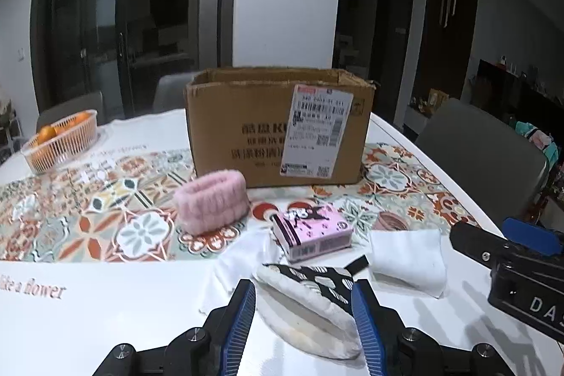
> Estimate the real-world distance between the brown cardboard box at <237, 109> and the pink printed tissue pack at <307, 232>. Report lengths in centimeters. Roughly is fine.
Around 16 centimeters.
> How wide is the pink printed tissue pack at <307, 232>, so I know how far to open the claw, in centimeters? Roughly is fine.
Around 7 centimeters.
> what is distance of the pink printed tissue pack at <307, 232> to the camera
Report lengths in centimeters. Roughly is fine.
Around 25 centimeters.
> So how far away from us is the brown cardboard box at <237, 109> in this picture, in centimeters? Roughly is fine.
Around 27 centimeters.
